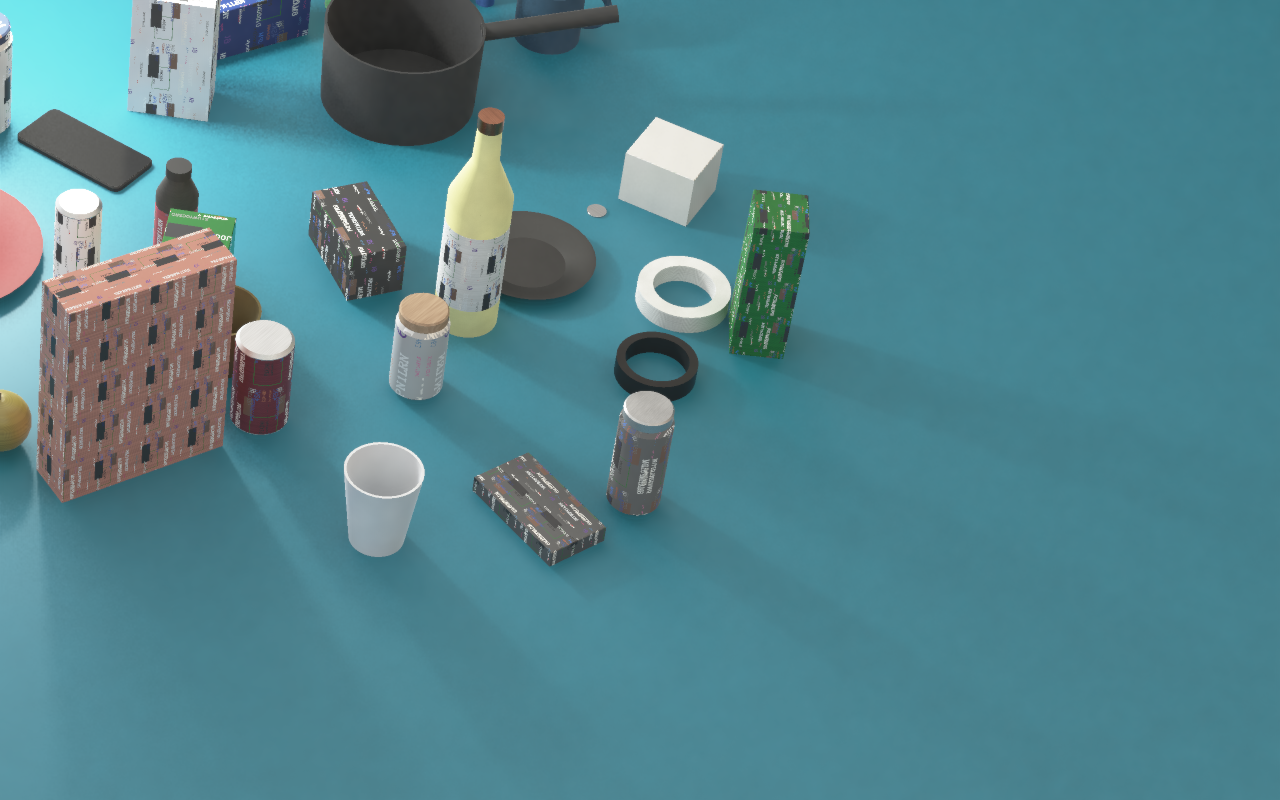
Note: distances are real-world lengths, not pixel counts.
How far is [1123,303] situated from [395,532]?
1.04 meters

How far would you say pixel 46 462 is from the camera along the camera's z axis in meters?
4.05

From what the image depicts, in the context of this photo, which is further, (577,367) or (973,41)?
(973,41)

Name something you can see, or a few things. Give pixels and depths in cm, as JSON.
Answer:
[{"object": "pot", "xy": [416, 63], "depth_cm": 470.1}]

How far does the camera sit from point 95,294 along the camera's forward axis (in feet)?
12.76

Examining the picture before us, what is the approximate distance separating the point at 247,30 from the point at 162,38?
0.19m

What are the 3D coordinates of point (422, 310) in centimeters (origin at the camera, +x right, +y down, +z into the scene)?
(-24.6, -10.1, 417.9)

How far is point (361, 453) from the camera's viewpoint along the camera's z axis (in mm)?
4029

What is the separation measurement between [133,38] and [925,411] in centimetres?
106.0

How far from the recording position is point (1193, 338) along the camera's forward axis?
14.795 feet

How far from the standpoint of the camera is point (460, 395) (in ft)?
13.97

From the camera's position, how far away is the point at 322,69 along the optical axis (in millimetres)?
4600

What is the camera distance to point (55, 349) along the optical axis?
392.3cm

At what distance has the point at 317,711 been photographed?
12.700ft

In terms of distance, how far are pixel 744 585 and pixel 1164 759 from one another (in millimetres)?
497

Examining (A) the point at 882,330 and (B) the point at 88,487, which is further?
(A) the point at 882,330

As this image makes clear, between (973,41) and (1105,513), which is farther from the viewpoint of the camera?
(973,41)

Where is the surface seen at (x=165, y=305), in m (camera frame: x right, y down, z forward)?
(-0.505, -0.101, 3.940)
